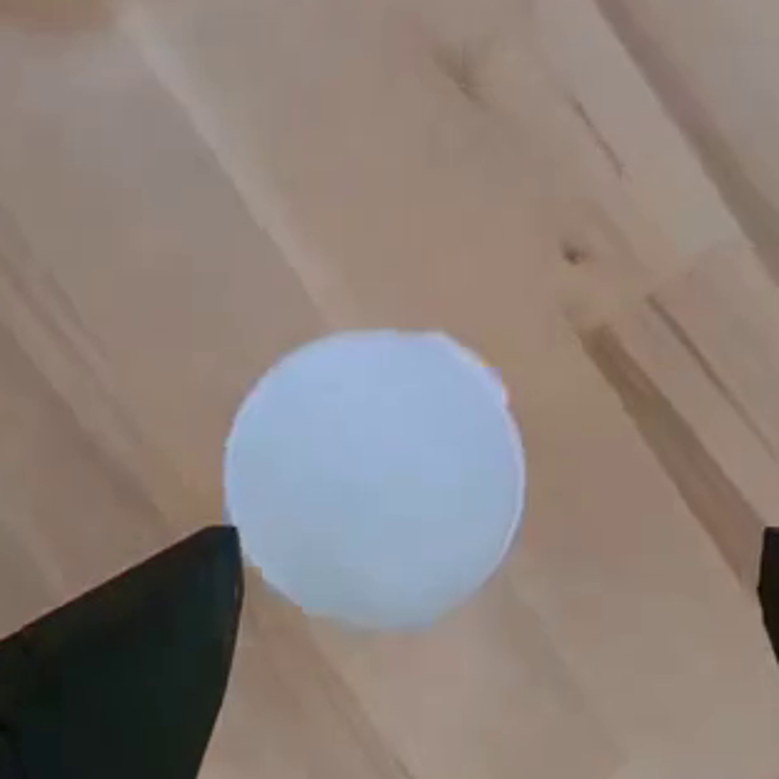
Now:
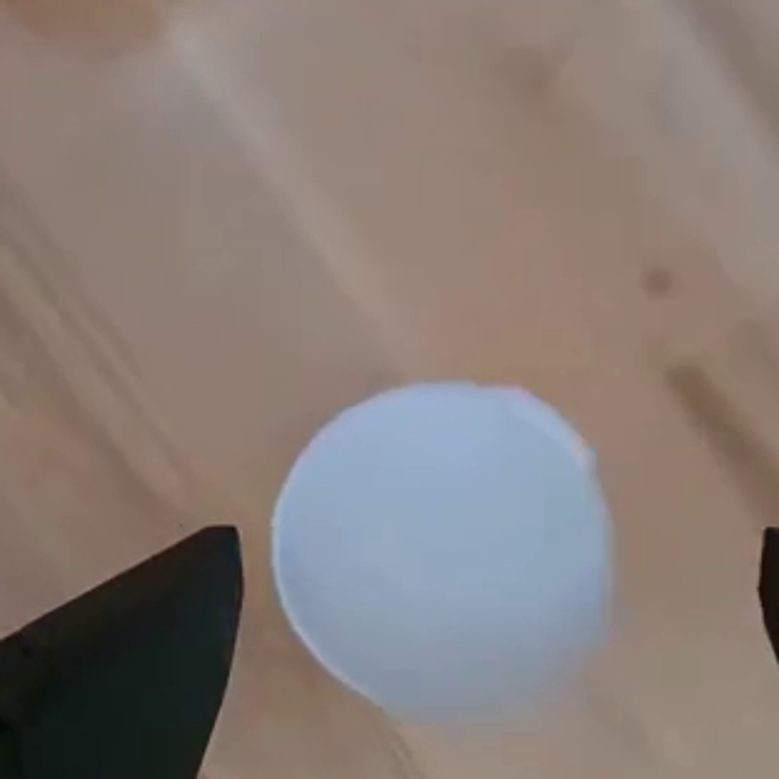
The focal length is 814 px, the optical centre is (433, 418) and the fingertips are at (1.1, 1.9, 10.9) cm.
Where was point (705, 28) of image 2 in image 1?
[611, 31]
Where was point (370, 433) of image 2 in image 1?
[307, 378]
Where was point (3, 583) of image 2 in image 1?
out of view
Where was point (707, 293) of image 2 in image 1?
[618, 265]
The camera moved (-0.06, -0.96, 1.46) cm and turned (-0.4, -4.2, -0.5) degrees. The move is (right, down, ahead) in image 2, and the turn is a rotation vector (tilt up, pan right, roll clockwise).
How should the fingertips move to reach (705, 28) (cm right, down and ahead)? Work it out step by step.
Same point in image 1: (611, 31)
Lens distortion: small
Without the rotation = (611, 31) rotated by (0.4, 4.2, 0.5) degrees = (679, 18)
Shift in x = 679 - 705 = -26 px
Pixels from centre = 679 - 433 = 246 px
Depth = (focal length · move right - pixels from centre · move ahead) / shift = (814 · (-0.06) - 246 · 1.46) / (-26) = (-48.84 - 359.16) / (-26) = -408 / (-26) = 15.7 cm
Right of the camera = (x - centre x) · depth / focal length = (705 - 433) · 15.7 / 814 = 5.2 cm
Down from the camera = (y - centre y) · depth / focal length = (28 - 418) · 15.7 / 814 = -7.5 cm
From the fingertips = (right, down, depth) - fingertips = (5.2, -7.5, 15.7) - (1.1, 1.9, 10.9) = (4.1, -9.4, 4.8) cm
If I closed now, would that point be between the fingertips? no
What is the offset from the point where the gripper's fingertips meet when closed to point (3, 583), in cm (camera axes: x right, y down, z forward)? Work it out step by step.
Same point in image 1: out of view, so can't triangulate
Estimated depth ≈ 18.6 cm
Right of the camera = (x - centre x) · depth / focal length = (3 - 433) · 18.6 / 814 = -9.8 cm
Down from the camera = (y - centre y) · depth / focal length = (583 - 418) · 18.6 / 814 = 3.8 cm
From the fingertips = (right, down, depth) - fingertips = (-9.8, 3.8, 18.6) - (1.1, 1.9, 10.9) = (-10.9, 1.9, 7.7) cm
If I closed now, would that point be between the fingertips? no
